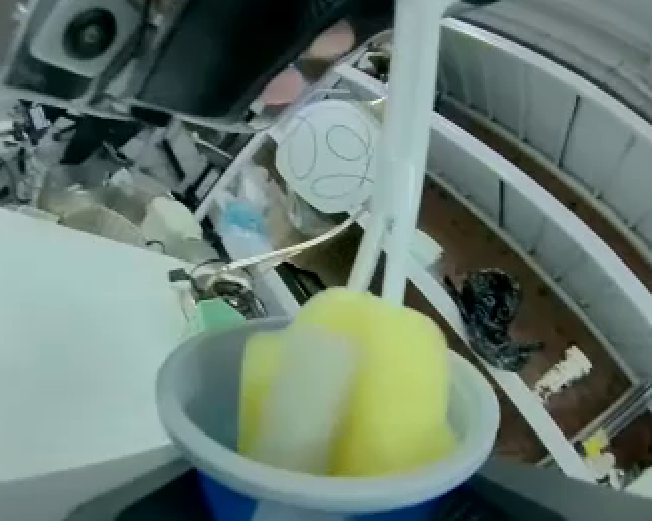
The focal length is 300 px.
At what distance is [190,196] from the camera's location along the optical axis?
2.504 metres

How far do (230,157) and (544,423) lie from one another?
230.0 centimetres

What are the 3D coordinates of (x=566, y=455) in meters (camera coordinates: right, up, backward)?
(0.655, -0.504, -0.588)

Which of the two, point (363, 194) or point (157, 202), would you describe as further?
point (157, 202)

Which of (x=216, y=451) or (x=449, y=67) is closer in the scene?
(x=216, y=451)

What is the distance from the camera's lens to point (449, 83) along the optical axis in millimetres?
1565

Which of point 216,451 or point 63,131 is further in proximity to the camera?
point 63,131

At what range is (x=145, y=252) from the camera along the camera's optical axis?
465mm

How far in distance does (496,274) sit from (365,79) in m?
0.972

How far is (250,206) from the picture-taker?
1.537m

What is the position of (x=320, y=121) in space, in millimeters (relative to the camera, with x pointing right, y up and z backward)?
(-5, 151, -320)

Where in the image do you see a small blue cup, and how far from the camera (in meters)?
(322, 485), 0.040 meters

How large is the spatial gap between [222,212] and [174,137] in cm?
242.1

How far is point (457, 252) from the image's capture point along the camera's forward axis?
1524mm

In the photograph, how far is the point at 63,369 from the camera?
0.746 ft

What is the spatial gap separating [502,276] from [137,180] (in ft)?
6.904

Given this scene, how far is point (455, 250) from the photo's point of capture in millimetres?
1530

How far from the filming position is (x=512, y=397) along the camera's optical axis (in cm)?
70.8
